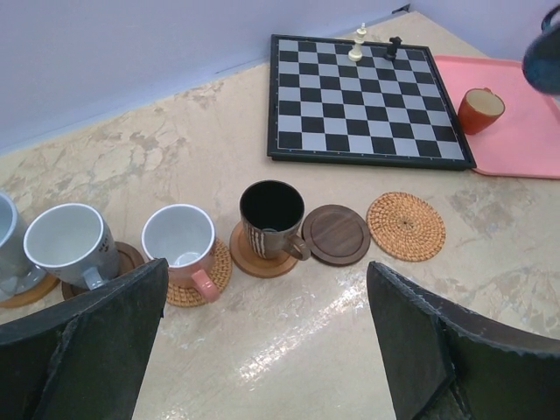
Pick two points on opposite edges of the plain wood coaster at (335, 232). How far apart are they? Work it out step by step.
Real size ≈ 8.8 cm
Edge pixels: (322, 206), (352, 263)
Apparent size = √((352 - 322)² + (263 - 206)²) = 64 px
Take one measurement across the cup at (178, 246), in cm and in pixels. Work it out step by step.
Real size ≈ 8.4 cm
Edge pixels: (176, 204), (181, 286)
Apparent size = √((181 - 176)² + (286 - 204)²) = 82 px
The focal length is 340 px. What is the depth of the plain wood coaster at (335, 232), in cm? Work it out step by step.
Depth = focal length × real size / apparent size = 340 × 8.8 / 64 = 46.8 cm
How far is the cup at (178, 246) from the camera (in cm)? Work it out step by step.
Depth = focal length × real size / apparent size = 340 × 8.4 / 82 = 34.8 cm
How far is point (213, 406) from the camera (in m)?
0.331
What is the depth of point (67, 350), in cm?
7.8
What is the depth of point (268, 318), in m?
0.382
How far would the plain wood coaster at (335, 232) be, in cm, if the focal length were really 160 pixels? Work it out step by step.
Depth = focal length × real size / apparent size = 160 × 8.8 / 64 = 22.0 cm
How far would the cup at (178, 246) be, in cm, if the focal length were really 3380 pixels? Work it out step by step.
Depth = focal length × real size / apparent size = 3380 × 8.4 / 82 = 346.2 cm
